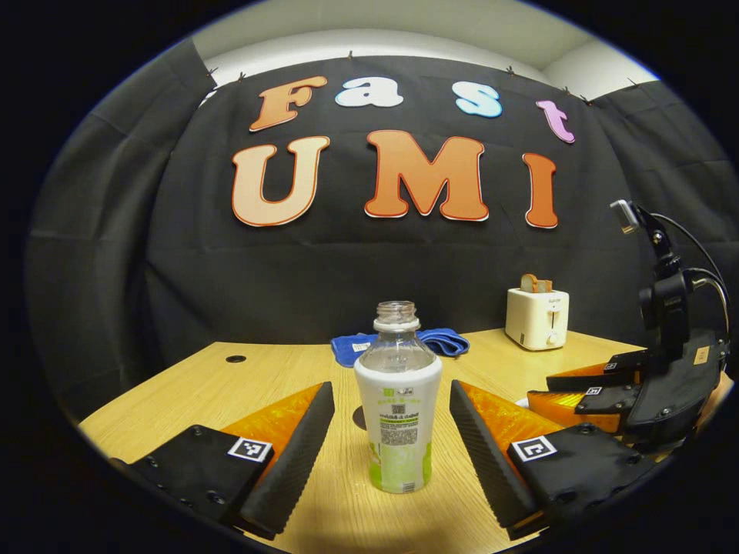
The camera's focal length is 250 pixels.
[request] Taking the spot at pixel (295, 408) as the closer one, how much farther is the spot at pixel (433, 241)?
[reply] 528 mm
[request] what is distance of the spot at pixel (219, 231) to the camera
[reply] 613 mm
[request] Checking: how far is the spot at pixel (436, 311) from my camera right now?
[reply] 677 mm
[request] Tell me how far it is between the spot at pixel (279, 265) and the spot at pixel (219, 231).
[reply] 229 mm
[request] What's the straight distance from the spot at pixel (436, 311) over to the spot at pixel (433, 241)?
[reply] 223 mm
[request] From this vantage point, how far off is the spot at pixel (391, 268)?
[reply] 641 mm
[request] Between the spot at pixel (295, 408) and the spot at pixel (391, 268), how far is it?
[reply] 551 mm
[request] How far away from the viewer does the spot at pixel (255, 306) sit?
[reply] 636 mm
